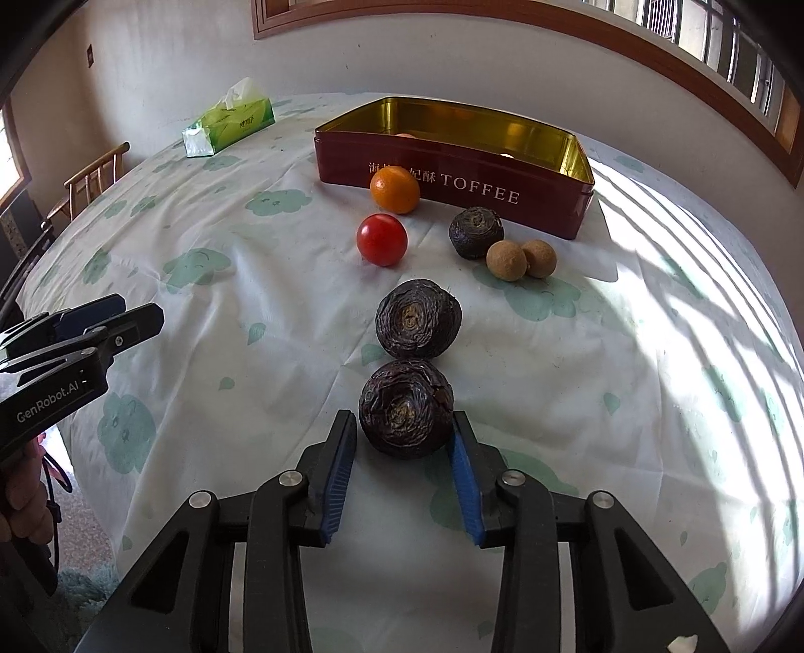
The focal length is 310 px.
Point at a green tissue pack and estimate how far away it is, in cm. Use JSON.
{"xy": [244, 109], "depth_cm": 33.9}
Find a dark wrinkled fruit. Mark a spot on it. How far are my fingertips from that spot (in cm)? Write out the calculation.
Where the fingertips would meet: at (402, 425), depth ≈ 12.9 cm
Dark wrinkled fruit: at (406, 400), depth ≈ 11.0 cm
Forward = object depth − fingertip depth = 11.0 − 12.9 = -1.9 cm
Right of the fingertips ≈ 0.1 cm
Down from the fingertips ≈ -1.5 cm
Total distance = √(forward² + right² + down²) = √((-1.9)² + 0.1² + (-1.5)²) = 2.4 cm
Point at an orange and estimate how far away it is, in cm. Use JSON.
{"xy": [395, 189], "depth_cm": 19.6}
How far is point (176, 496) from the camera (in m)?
0.100
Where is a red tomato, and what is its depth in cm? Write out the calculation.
Pixel: (381, 234)
Opposite edges: (356, 240), (407, 240)
Size in the image = 407 − 356 = 51 px
Actual size ≈ 2.9 cm
Depth = focal length × actual size ÷ size in the image = 310 × 2.9 ÷ 51 = 17.6 cm
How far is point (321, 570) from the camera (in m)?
0.092
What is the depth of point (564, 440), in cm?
12.1
